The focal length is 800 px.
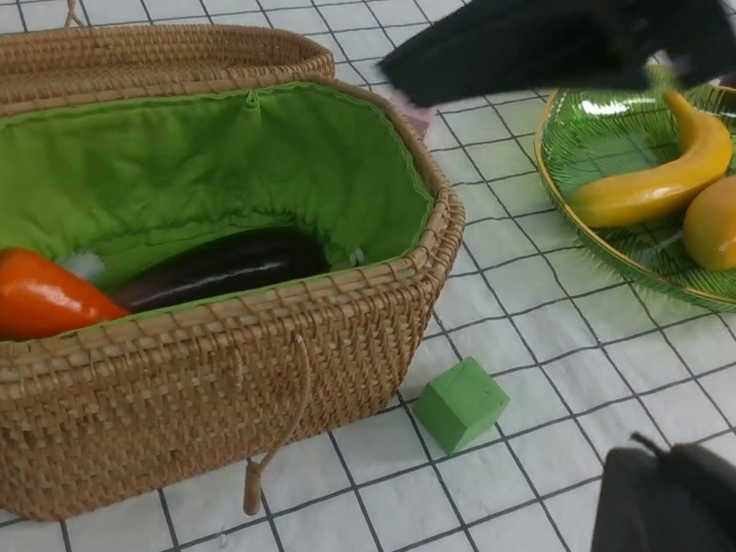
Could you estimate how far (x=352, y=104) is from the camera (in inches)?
17.73

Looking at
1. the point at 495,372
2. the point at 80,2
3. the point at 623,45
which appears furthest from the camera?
the point at 80,2

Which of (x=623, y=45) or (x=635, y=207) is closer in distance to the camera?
(x=623, y=45)

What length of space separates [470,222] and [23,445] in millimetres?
365

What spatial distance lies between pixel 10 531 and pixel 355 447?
0.606ft

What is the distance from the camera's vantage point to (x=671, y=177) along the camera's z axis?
1.942 feet

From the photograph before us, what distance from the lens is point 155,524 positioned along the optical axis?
408 mm

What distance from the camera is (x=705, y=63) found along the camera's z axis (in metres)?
0.203

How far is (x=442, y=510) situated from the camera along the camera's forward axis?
443 mm

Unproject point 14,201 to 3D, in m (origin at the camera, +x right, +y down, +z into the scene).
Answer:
(-0.183, -0.038, 0.414)

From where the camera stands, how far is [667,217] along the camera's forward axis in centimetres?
61.2

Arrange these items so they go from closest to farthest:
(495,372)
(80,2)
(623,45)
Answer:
(623,45), (495,372), (80,2)

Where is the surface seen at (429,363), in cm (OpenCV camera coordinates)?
(3.9, 5.5, 50.8)

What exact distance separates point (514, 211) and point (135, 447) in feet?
1.176

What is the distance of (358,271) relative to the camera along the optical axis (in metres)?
0.371

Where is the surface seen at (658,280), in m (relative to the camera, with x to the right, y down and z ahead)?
(0.192, 0.003, 0.540)

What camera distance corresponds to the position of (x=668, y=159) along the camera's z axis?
0.674 metres

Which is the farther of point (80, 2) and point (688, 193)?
point (80, 2)

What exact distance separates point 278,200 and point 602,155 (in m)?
0.304

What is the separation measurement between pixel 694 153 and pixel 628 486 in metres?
0.560

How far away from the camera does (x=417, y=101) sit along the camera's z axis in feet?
0.807

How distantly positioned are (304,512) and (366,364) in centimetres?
9.4
